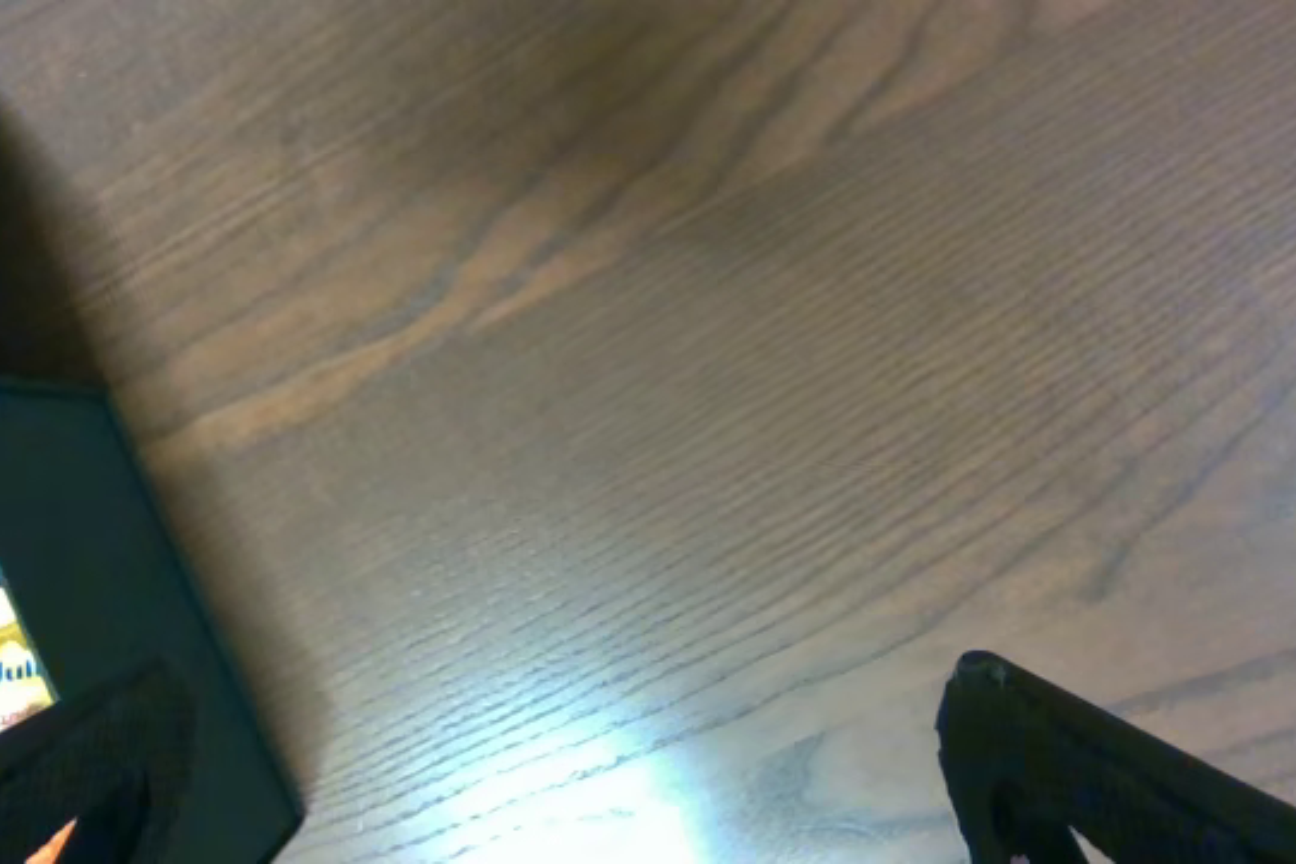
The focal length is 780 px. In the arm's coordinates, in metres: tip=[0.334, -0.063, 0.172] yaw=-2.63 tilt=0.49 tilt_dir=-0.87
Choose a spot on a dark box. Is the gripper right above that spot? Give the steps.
Dark box: at (27, 440)
Spot straight below the gripper: (611, 555)
Offset right in the picture ≈ -0.185 m
Offset up in the picture ≈ 0.038 m
Picture right, in the arm's axes = (cos(yaw), sin(yaw)) = (cos(-2.63), sin(-2.63)) = (-0.872, -0.490)
Picture up, in the arm's axes = (-sin(yaw), cos(yaw)) = (0.490, -0.872)
Move = offset right · picture right + offset up · picture up = -0.185 · (-0.872, -0.490) + 0.038 · (0.490, -0.872) = (0.180, 0.058) m
Goal = tip + move = (0.334, -0.063) + (0.180, 0.058) = (0.514, -0.005) m
Length of the move = √(0.180² + 0.058²) = 0.189 m
Lined up (within 0.02 m)? 0.189 ≥ 0.02, so no
